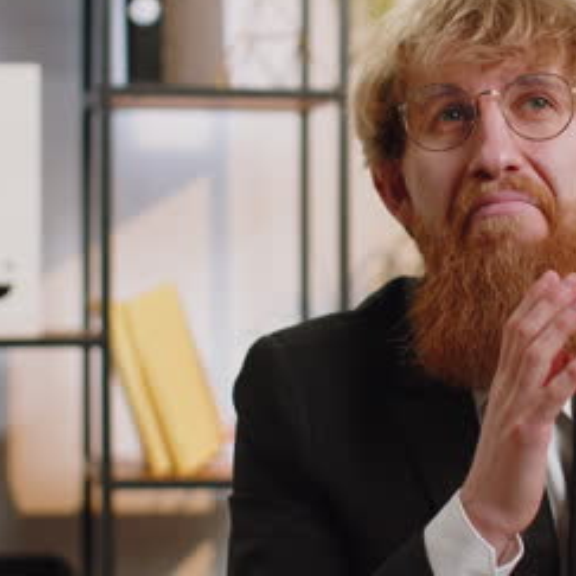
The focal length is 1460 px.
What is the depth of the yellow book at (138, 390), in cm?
207.6
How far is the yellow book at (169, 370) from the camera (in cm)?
214.5
